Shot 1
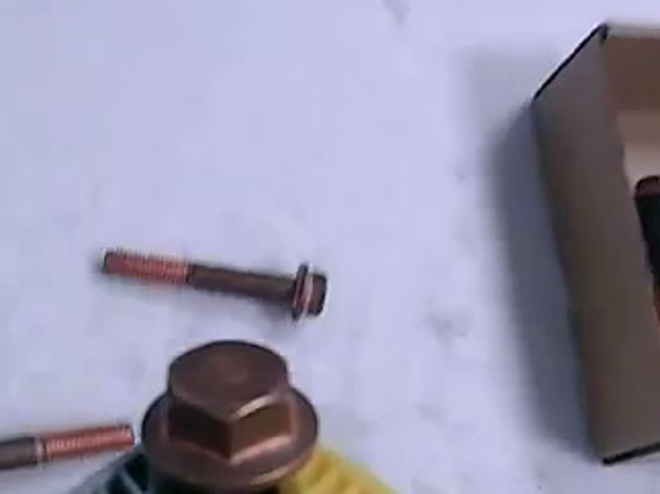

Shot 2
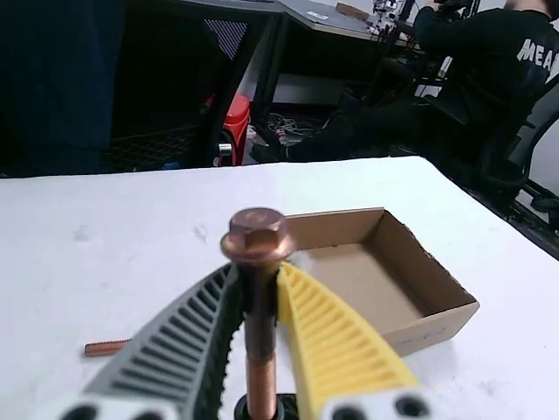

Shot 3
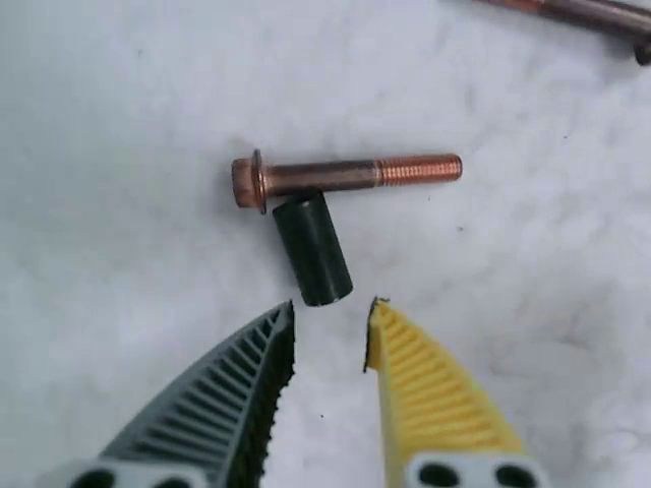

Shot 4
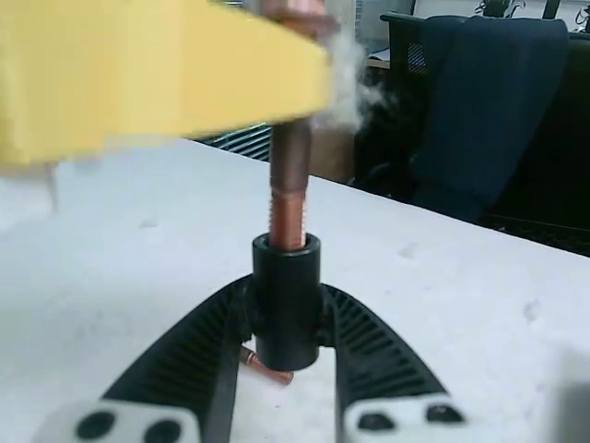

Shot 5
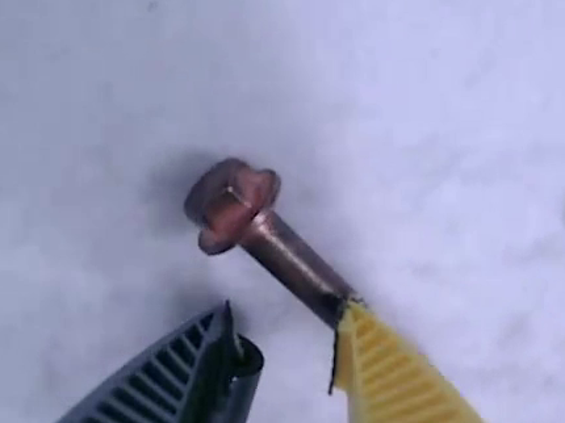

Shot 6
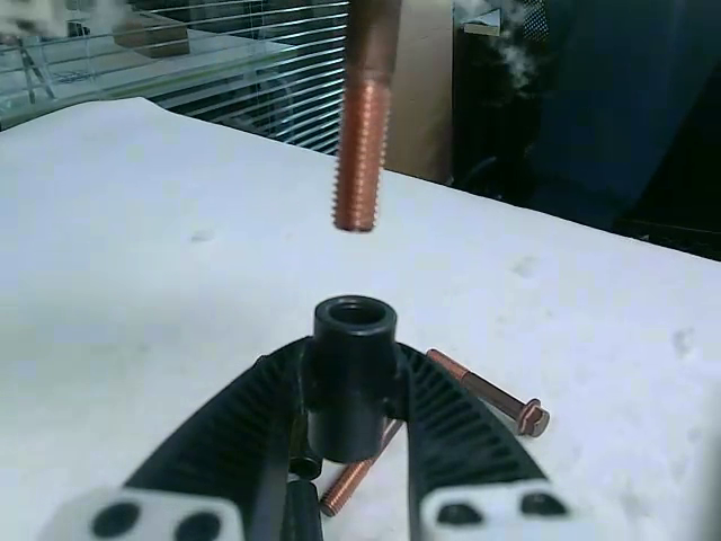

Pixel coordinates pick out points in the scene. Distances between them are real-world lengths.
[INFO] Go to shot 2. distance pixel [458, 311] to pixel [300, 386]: 30 centimetres.
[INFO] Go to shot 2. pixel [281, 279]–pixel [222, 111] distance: 62 centimetres.
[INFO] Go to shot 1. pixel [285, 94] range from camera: 34 centimetres.
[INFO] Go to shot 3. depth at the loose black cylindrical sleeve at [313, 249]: 15 centimetres.
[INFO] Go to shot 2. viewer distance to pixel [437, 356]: 36 centimetres.
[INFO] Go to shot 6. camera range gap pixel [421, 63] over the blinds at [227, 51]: 23 centimetres.
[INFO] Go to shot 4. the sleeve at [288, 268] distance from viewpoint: 12 centimetres.
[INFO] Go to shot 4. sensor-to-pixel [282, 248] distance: 12 centimetres.
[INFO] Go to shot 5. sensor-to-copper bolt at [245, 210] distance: 11 centimetres.
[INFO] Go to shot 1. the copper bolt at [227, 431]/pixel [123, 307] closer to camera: The copper bolt at [227, 431].
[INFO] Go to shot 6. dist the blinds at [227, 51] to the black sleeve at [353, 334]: 95 centimetres.
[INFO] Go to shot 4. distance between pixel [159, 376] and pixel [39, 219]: 36 centimetres.
